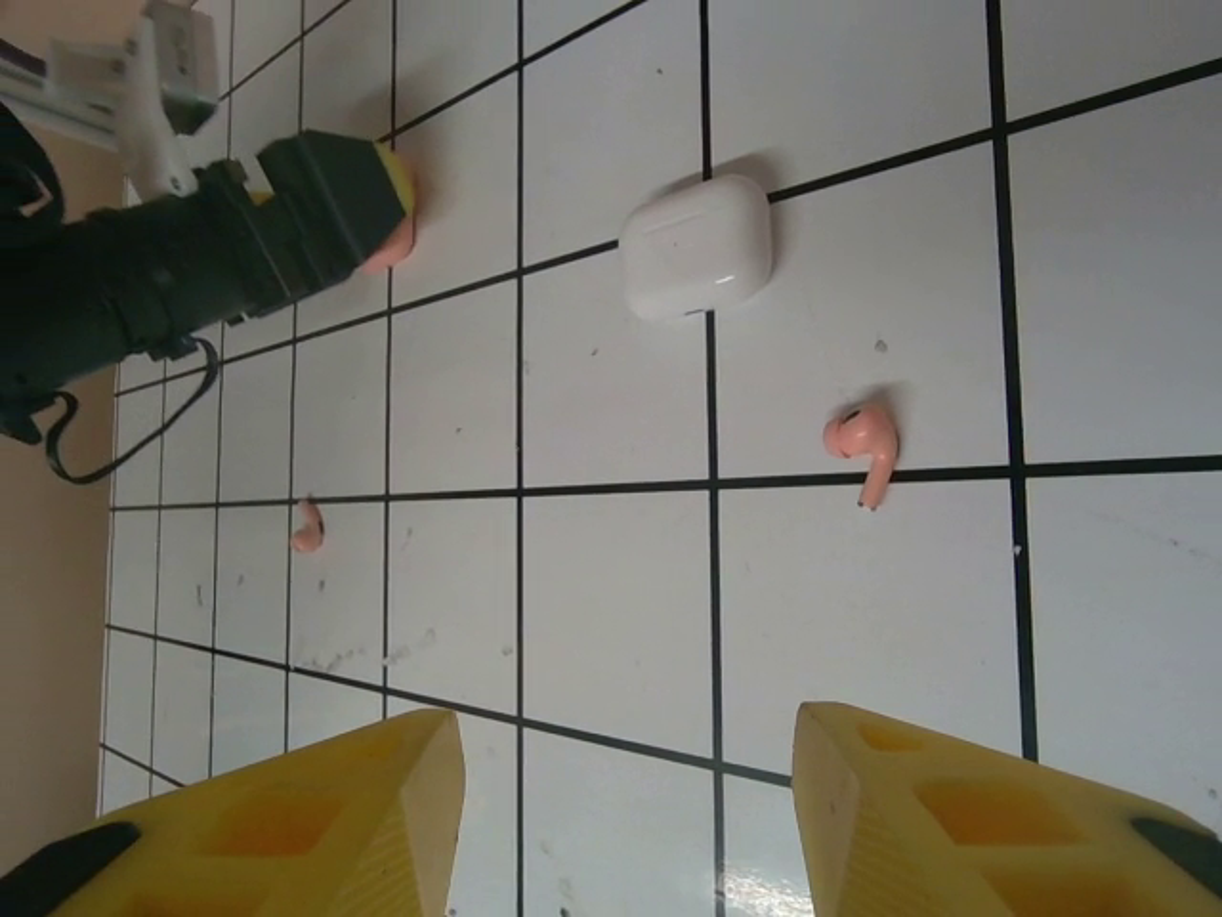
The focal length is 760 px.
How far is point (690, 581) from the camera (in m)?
0.278
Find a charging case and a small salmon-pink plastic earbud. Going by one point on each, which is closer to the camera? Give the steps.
Charging case: at (697, 243), depth ≈ 26.2 cm
Small salmon-pink plastic earbud: at (863, 430), depth ≈ 22.8 cm
Depths: 22.8 < 26.2
Answer: small salmon-pink plastic earbud
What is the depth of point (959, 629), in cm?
21.9
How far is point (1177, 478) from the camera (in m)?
0.189
